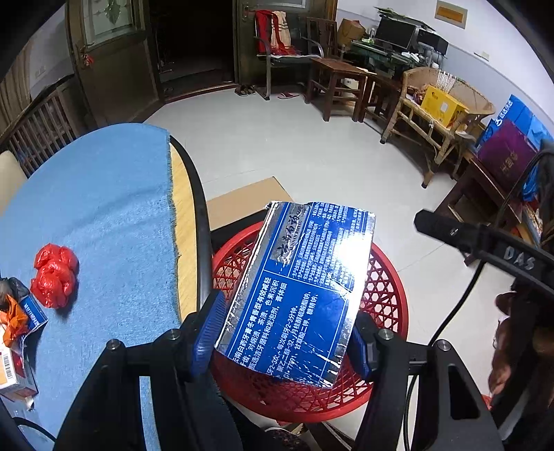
How far away does the point at (x=304, y=381) sit from the point where this was shot? Tell me briefly.
From the lens, the point at (x=304, y=381) is about 0.071 metres away.
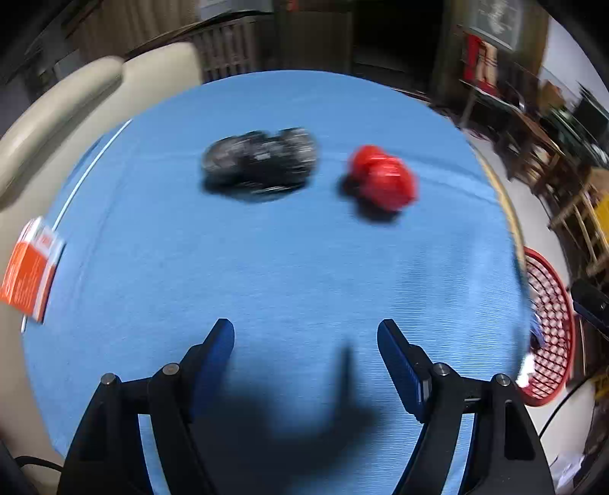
How far away does the point at (x=493, y=180) sit from the point where this was shot? Tell me briefly.
From the lens, the point at (x=493, y=180) is about 0.247 metres away.
